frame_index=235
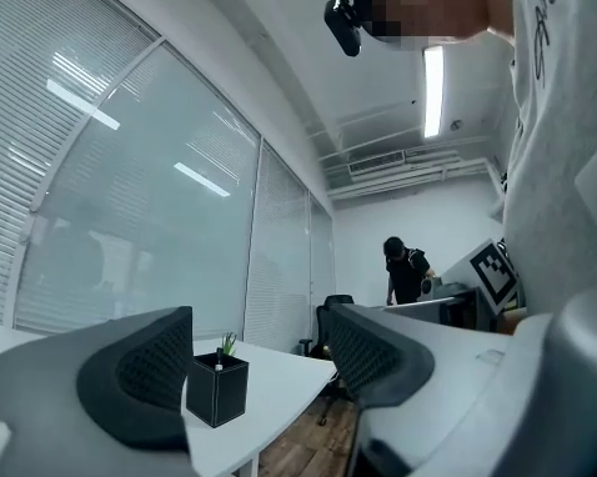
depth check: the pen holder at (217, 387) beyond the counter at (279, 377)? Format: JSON {"value": false}
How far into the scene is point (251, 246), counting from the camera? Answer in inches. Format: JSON {"value_in": 48.3}
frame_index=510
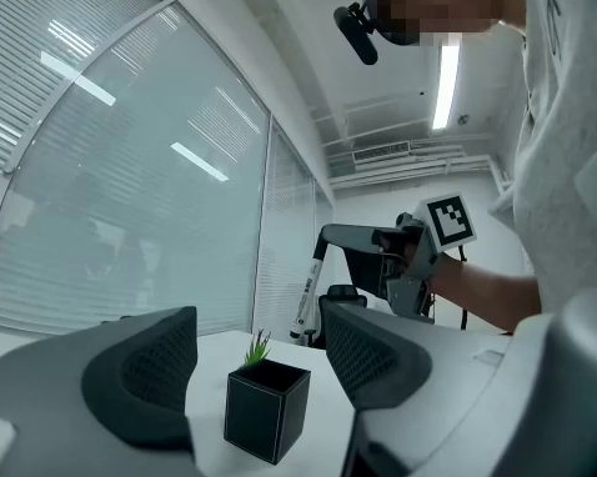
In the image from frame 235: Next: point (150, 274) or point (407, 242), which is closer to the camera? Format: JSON {"value": "point (150, 274)"}
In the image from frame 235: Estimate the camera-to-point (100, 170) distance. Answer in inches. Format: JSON {"value_in": 17.0}
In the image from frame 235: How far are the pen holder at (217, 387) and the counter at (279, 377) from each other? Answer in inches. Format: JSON {"value_in": 11.6}
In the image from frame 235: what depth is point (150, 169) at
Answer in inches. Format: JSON {"value_in": 24.7}
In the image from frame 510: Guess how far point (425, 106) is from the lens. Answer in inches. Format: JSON {"value_in": 88.1}
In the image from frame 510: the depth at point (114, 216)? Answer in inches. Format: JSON {"value_in": 15.4}
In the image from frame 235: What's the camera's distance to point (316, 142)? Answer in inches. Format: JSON {"value_in": 119.4}
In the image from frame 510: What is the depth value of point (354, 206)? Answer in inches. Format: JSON {"value_in": 132.0}
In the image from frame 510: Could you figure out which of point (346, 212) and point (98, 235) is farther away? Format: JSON {"value": "point (346, 212)"}
